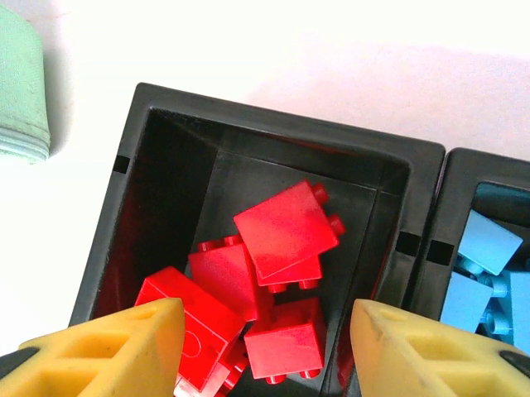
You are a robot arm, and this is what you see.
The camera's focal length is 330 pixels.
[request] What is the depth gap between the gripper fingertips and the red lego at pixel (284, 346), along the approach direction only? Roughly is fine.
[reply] 3cm
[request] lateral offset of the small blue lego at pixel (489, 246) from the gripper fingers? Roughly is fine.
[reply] Right by 10cm
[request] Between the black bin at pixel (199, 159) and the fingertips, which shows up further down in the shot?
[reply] The fingertips
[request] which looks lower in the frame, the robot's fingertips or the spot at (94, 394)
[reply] The spot at (94, 394)
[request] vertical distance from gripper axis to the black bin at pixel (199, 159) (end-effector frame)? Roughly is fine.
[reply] Up by 1cm
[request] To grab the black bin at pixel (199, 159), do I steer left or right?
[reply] Left
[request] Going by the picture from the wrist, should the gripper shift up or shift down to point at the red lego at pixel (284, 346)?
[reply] Down
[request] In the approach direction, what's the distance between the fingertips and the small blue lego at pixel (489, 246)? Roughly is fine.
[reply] 5cm
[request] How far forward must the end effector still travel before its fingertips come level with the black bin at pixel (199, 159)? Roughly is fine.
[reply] 11cm
